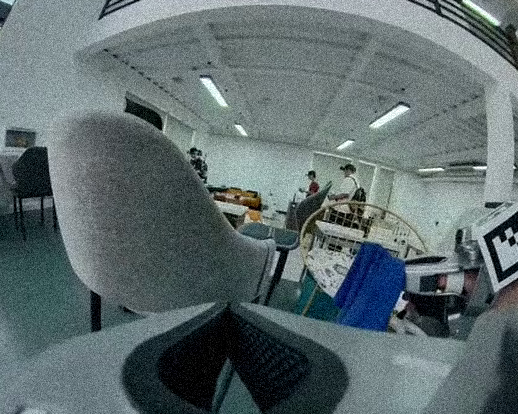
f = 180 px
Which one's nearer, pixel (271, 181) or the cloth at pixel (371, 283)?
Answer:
cloth at pixel (371, 283)
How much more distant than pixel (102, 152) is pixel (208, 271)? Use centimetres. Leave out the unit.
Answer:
8.7
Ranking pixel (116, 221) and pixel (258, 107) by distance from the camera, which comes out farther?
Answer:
pixel (258, 107)
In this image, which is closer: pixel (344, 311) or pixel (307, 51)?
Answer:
pixel (344, 311)
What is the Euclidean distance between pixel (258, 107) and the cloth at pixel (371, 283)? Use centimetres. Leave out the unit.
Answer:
462.9
